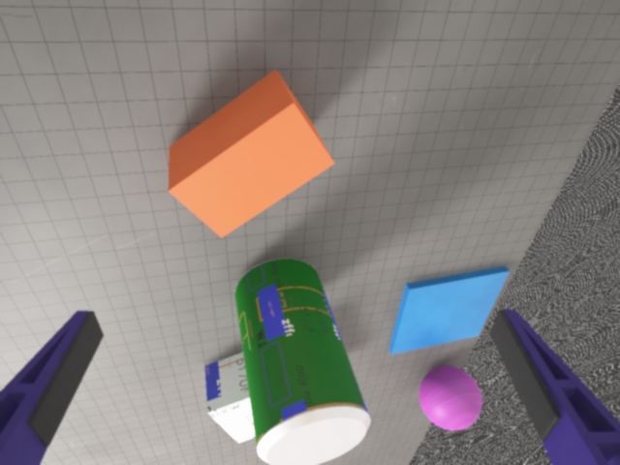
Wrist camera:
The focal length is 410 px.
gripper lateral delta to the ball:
right by 6.1 in
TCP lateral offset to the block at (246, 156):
left by 1.0 in
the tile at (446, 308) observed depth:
15.2 in
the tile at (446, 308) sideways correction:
right by 5.3 in
